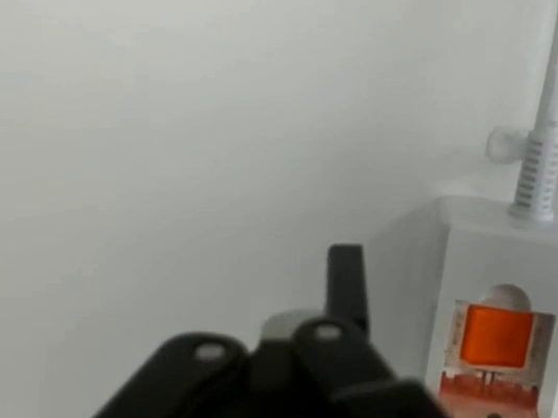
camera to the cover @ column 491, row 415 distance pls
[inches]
9.8 in.

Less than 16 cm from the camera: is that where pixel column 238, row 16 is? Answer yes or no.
No.

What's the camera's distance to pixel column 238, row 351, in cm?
12.0 cm.

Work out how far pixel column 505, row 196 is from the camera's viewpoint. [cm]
27.3 cm.

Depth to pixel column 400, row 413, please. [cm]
9.6 cm.

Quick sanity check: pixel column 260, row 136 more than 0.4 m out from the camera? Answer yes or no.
No.

